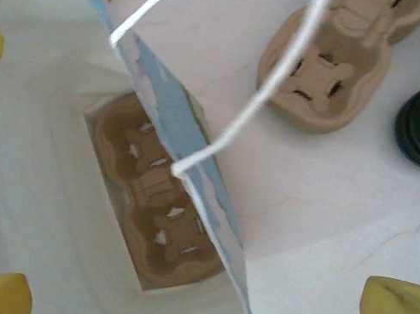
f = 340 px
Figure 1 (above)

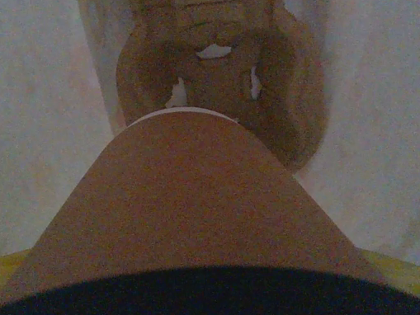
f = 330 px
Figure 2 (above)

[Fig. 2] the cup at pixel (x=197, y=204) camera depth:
6 centimeters
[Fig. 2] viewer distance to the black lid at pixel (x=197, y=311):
4 centimeters
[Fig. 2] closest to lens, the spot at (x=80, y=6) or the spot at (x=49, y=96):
the spot at (x=80, y=6)
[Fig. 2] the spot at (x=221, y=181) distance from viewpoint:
7 centimeters
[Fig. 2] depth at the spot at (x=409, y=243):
29 centimeters
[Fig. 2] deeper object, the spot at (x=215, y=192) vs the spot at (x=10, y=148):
the spot at (x=10, y=148)
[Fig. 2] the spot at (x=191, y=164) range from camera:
7 centimeters
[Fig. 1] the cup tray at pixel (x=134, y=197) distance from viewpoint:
37 centimeters
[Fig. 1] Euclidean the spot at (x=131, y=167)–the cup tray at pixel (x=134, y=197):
4 centimeters
